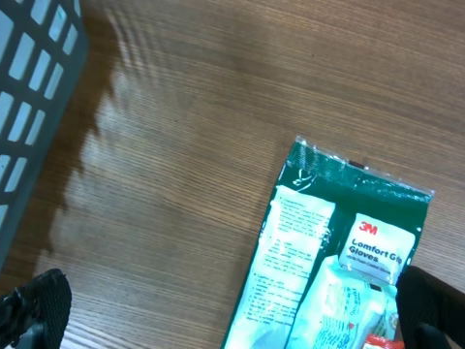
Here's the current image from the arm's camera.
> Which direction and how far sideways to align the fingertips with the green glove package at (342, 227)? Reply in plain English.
Taken left-right from the claw, the green glove package at (342, 227) is located 9.3 cm to the right.
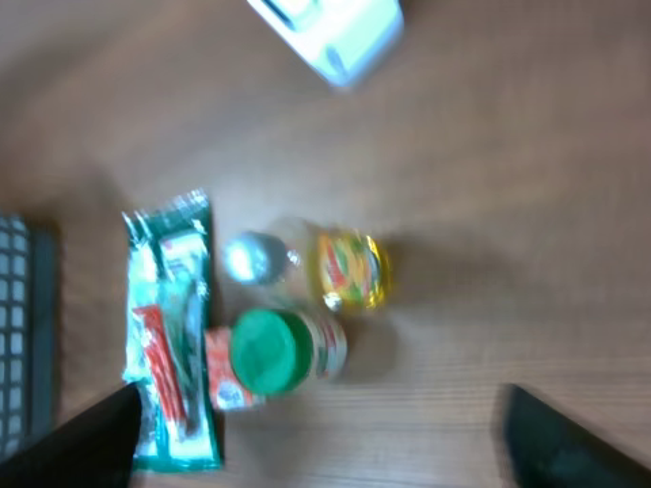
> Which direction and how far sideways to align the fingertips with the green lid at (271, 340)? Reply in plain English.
Taken left-right from the claw, the green lid at (271, 340) is located 4.0 cm to the left.
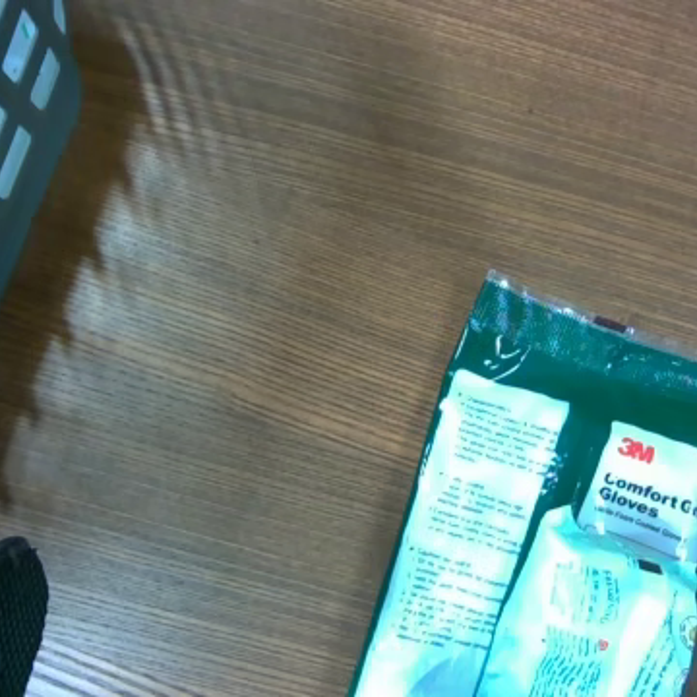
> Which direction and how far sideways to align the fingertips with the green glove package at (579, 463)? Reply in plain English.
Taken left-right from the claw, the green glove package at (579, 463) is located 8.9 cm to the right.
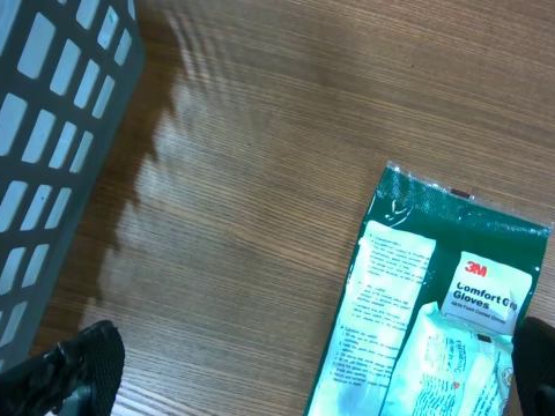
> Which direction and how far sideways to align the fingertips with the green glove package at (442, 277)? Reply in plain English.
Taken left-right from the claw, the green glove package at (442, 277) is located 8.9 cm to the right.
